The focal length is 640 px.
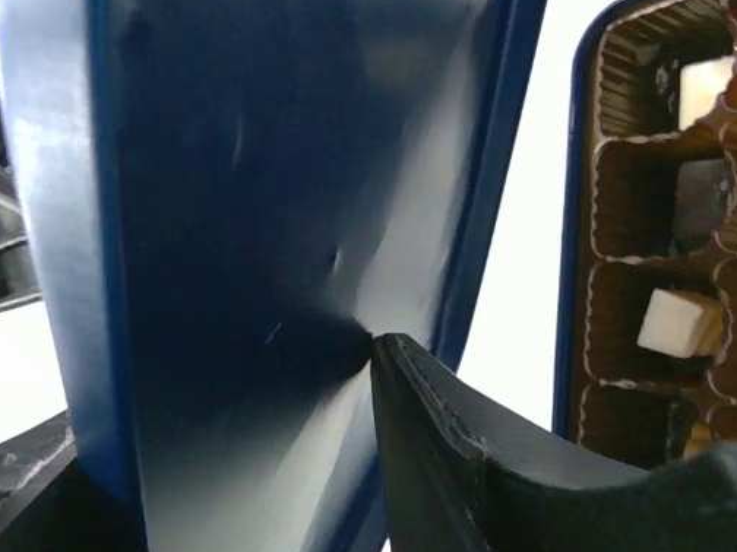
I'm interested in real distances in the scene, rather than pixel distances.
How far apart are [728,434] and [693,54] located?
13.0cm

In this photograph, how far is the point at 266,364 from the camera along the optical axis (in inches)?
3.59

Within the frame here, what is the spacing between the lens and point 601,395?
22.8 cm

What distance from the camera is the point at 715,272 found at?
0.20 meters

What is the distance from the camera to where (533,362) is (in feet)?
1.03

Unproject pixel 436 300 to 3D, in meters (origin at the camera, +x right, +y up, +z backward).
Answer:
(0.018, -0.007, -0.178)

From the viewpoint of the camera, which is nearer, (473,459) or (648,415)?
(473,459)

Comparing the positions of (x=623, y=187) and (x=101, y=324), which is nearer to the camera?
(x=101, y=324)

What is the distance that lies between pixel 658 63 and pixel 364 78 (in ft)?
0.59

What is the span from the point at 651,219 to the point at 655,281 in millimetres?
22

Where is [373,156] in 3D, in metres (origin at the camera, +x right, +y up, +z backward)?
(0.001, 0.020, -0.108)

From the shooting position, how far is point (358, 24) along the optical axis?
3.55 inches

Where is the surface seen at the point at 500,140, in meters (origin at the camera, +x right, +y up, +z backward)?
(0.037, 0.039, -0.185)

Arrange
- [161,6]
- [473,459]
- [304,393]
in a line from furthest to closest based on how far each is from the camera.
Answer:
[304,393] → [473,459] → [161,6]

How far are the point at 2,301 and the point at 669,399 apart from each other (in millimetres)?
250

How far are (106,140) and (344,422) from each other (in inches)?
3.64

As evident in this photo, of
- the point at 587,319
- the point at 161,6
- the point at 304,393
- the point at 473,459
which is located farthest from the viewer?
the point at 587,319

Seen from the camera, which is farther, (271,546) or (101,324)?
(271,546)

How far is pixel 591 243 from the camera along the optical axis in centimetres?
22.9

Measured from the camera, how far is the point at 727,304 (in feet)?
0.66

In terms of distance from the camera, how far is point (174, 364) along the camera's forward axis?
6.9cm

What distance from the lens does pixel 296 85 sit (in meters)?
0.08
